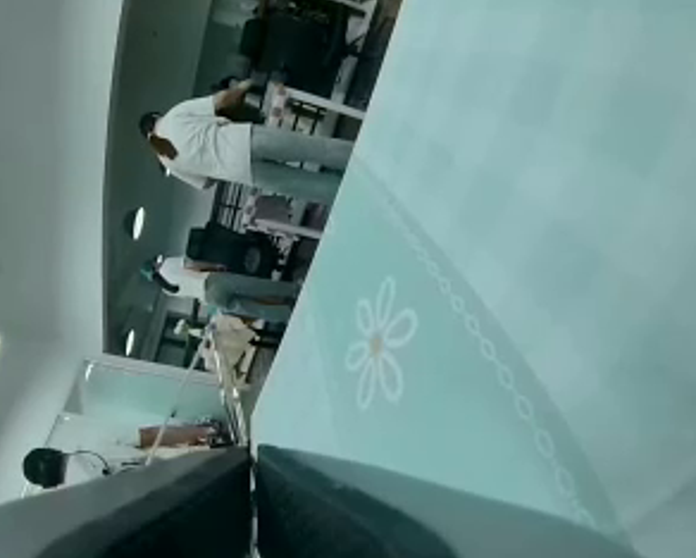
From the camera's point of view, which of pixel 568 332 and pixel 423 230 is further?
pixel 423 230

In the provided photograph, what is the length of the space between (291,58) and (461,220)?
2.670 metres

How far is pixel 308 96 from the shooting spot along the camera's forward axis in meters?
2.116

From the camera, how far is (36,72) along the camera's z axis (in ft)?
7.187

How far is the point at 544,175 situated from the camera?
251mm

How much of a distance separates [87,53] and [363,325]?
3.627 m

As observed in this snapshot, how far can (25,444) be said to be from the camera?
2600 millimetres

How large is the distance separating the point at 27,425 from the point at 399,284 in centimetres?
448.7

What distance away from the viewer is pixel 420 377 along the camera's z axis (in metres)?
0.334

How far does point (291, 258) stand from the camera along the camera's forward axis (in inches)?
136.84

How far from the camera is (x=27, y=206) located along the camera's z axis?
2756mm

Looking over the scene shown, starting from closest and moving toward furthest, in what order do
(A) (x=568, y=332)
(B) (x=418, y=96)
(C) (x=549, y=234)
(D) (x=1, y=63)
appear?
1. (A) (x=568, y=332)
2. (C) (x=549, y=234)
3. (B) (x=418, y=96)
4. (D) (x=1, y=63)

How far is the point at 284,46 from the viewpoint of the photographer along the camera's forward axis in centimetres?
241.2

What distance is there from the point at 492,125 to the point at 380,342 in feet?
0.820

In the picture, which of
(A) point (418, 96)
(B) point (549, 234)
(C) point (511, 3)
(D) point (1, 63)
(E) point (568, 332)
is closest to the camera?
(E) point (568, 332)

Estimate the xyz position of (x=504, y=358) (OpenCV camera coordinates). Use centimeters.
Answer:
(11.2, 5.6, 25.5)

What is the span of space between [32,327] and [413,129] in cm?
521.4

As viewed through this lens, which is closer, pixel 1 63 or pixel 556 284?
pixel 556 284

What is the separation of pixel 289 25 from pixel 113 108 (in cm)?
184.5

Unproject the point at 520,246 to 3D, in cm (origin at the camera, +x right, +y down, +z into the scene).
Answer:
(12.6, -2.3, 26.2)

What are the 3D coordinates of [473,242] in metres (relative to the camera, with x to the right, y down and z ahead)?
(0.107, -0.031, 0.311)

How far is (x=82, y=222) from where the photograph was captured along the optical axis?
10.353 ft

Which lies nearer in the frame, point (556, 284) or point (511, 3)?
point (556, 284)
